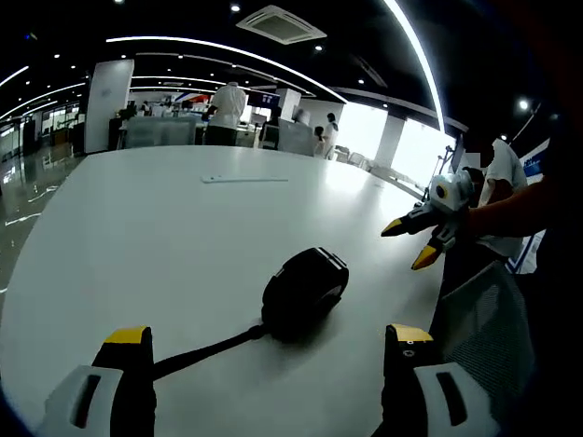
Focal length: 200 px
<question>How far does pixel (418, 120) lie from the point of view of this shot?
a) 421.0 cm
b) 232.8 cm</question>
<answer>a) 421.0 cm</answer>
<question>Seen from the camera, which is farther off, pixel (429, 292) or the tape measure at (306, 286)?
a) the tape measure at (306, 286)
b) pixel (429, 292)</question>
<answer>b) pixel (429, 292)</answer>
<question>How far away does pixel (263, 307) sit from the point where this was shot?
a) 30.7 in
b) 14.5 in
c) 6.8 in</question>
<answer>c) 6.8 in</answer>
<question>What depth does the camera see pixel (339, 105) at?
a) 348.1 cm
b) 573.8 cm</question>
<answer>b) 573.8 cm</answer>
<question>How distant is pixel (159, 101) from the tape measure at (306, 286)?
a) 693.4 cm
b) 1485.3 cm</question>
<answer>a) 693.4 cm</answer>
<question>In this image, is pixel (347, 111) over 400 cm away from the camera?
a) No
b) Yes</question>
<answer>b) Yes</answer>
